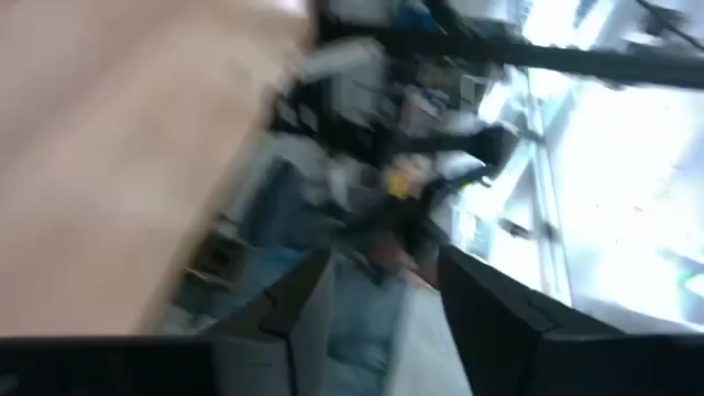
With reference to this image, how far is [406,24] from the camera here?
556 mm

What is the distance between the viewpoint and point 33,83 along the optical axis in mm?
163

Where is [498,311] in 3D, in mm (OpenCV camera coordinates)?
(29, 22, 71)

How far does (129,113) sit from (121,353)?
0.762 feet

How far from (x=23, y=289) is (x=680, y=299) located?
319.0 centimetres

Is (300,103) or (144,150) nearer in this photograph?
(144,150)

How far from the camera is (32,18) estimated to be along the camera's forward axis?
15.8 centimetres

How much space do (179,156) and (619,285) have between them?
118.27 inches

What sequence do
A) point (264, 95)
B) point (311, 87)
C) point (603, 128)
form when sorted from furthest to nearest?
point (603, 128)
point (311, 87)
point (264, 95)

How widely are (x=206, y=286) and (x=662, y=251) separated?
120.92 inches

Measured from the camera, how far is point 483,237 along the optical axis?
9.276ft

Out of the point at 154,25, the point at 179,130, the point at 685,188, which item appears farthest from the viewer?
the point at 685,188

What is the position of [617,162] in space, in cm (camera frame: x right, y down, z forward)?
(196.6, -29.1, 263.5)

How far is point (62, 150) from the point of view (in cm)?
18.3

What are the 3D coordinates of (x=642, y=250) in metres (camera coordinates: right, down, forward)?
(1.999, 0.341, 2.443)

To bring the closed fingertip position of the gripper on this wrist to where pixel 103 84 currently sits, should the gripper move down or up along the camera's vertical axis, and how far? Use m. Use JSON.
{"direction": "up", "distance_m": 0.085}

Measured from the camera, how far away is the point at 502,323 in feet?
0.232

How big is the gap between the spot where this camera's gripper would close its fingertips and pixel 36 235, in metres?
0.184

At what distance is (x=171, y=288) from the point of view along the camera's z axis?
0.999 feet

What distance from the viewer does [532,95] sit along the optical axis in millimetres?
3014

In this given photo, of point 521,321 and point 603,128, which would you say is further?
point 603,128

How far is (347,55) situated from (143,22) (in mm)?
374

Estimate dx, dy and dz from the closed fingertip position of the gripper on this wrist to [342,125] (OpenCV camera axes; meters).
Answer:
(-0.036, -0.178, 0.643)

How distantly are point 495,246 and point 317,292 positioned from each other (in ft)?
9.645

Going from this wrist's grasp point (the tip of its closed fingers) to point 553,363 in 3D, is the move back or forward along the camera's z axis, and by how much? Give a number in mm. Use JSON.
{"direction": "back", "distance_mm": 54}

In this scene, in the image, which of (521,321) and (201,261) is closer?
(521,321)

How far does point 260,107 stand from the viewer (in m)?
0.416
